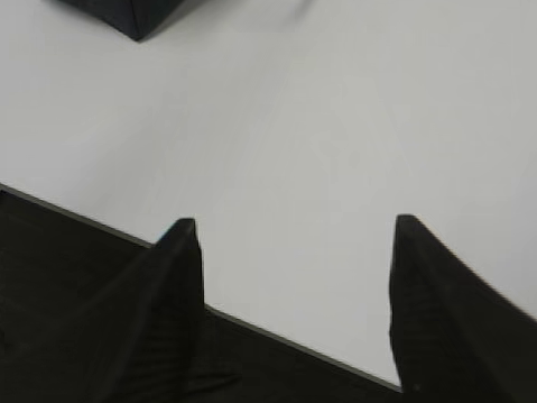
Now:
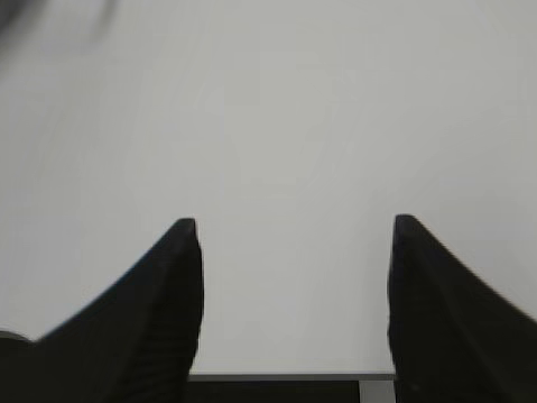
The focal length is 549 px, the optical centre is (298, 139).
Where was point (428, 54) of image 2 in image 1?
out of view
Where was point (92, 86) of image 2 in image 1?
[275, 65]
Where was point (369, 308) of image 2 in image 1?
hidden
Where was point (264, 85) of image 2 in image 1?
[422, 109]
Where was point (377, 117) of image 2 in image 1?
[522, 173]
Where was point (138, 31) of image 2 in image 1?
[326, 26]
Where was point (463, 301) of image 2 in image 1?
on the gripper
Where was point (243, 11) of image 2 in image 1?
[425, 32]
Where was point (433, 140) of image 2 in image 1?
out of view
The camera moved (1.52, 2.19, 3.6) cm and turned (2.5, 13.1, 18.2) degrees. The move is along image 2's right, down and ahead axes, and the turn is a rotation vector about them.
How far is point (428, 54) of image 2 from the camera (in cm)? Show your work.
Same point in image 1: out of view, so can't triangulate
Estimated depth ≈ 44.0 cm
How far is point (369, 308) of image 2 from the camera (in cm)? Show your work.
Same point in image 1: hidden, so can't triangulate
Estimated depth ≈ 32.0 cm
